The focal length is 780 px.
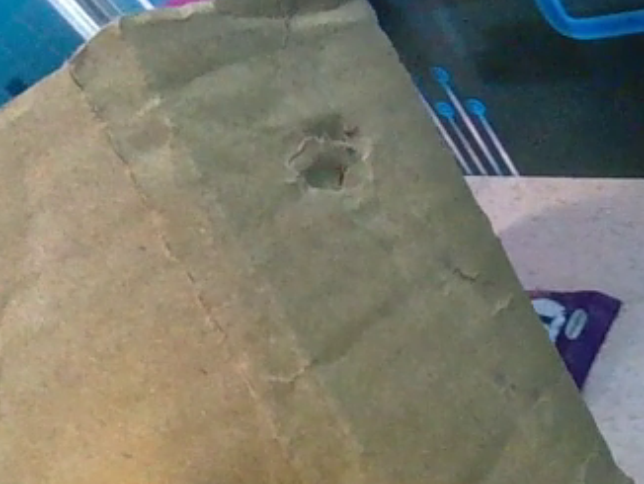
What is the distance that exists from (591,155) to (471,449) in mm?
580

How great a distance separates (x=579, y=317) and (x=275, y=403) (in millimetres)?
495

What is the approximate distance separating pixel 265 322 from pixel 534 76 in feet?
1.83

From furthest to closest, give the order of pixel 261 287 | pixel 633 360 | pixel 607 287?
pixel 607 287 → pixel 633 360 → pixel 261 287

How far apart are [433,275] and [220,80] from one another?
4.0 centimetres

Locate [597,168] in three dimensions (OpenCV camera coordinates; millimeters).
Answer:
(232, -62, 645)

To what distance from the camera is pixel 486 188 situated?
2.402ft

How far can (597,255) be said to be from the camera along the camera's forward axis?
595mm

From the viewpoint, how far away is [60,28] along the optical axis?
89.2 centimetres

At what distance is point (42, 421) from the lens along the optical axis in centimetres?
10.0

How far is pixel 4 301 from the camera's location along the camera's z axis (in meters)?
0.10

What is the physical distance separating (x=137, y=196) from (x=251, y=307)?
0.02 metres

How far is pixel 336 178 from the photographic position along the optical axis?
0.10 metres

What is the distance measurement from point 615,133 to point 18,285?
573mm

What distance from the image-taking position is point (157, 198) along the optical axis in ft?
0.29

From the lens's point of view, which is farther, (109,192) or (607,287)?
(607,287)

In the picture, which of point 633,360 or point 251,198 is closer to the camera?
point 251,198

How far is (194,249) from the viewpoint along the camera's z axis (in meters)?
0.09

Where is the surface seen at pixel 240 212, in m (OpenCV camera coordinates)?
(-0.009, -0.003, 0.090)

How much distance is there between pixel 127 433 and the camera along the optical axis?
95mm

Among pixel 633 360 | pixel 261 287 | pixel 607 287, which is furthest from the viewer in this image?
pixel 607 287

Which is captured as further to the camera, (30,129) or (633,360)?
(633,360)

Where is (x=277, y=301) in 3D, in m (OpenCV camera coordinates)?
(-0.005, 0.007, 0.089)
